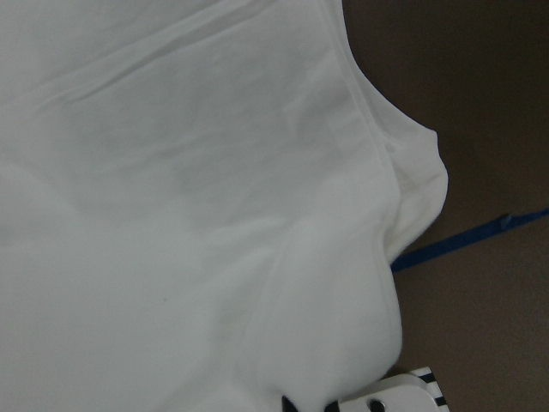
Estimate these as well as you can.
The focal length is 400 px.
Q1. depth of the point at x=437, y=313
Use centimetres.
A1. 28.1 centimetres

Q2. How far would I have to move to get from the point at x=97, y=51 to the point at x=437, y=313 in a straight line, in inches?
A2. 12.6 inches

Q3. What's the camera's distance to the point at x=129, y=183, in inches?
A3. 12.3 inches

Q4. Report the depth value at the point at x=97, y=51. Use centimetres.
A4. 30.6 centimetres

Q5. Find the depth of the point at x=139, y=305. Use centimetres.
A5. 31.6 centimetres

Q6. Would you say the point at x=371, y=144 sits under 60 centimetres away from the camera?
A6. yes

